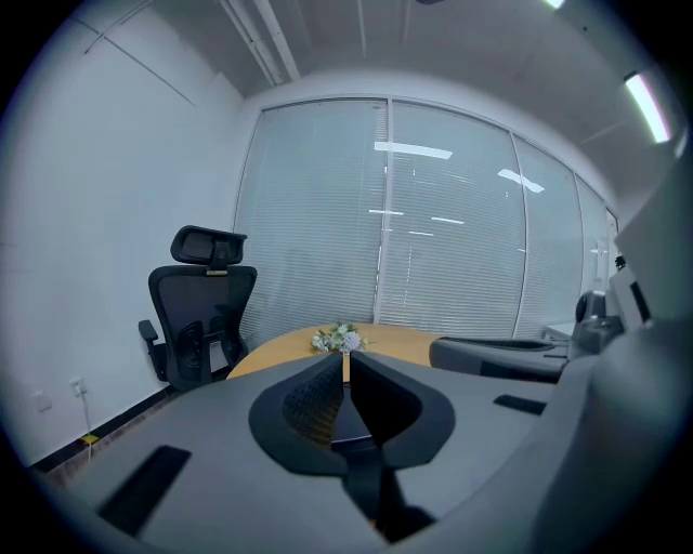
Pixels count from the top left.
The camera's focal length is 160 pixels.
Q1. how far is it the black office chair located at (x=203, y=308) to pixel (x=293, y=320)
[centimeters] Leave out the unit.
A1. 53.2

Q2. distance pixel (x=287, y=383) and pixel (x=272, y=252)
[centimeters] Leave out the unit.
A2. 103.1

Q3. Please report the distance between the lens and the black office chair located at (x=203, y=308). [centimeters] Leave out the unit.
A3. 56.1

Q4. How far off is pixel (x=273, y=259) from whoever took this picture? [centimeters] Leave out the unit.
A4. 98.1

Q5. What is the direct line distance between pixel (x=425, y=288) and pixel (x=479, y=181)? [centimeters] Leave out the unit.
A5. 81.1

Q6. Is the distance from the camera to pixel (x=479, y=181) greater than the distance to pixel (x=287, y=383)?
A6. Yep

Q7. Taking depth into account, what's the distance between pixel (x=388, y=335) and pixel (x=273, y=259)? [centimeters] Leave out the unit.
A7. 80.1

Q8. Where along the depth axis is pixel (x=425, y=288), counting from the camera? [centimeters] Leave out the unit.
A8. 88.7

